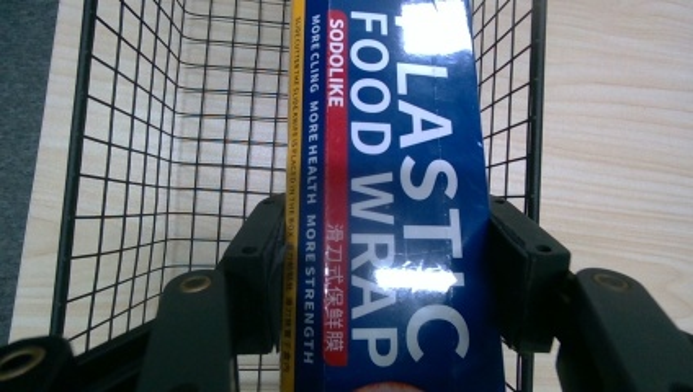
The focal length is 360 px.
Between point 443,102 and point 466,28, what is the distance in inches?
0.92

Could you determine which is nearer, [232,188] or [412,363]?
[412,363]

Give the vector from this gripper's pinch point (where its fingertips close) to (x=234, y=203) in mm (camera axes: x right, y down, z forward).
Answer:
(-68, -4, 72)

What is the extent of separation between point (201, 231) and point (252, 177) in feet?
0.12

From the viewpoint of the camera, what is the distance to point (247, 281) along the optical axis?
7.1cm

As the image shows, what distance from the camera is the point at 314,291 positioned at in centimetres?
7.7

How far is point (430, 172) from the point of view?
0.09m

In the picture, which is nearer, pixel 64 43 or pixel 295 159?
pixel 295 159

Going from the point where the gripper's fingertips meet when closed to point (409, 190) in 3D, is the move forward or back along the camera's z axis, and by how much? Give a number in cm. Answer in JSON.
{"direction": "back", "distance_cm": 3.0}

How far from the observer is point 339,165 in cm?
8.3

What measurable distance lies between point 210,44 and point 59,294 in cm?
13.7

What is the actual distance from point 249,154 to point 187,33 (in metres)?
0.07

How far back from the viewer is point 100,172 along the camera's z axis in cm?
17.9

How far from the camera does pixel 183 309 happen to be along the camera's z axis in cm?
5.9

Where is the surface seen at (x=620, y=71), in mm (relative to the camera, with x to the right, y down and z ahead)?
(166, -76, 213)

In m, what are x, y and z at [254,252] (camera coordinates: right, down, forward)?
(-0.019, 0.011, 0.072)

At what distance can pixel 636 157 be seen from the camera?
212mm

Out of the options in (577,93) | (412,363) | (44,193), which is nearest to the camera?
(412,363)

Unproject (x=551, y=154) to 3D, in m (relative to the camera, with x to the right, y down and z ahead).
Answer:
(0.120, -0.025, 0.207)

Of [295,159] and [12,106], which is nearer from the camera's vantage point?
[295,159]

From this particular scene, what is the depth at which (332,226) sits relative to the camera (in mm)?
80

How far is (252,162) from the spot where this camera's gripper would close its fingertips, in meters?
0.10

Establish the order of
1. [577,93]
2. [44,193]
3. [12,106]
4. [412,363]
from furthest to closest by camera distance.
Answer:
1. [12,106]
2. [577,93]
3. [44,193]
4. [412,363]

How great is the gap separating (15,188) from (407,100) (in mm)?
1018

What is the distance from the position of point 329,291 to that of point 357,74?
0.174 feet

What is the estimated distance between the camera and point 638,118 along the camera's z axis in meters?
0.21

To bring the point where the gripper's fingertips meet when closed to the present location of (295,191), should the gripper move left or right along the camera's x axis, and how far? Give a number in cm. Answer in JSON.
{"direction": "left", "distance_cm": 2.2}
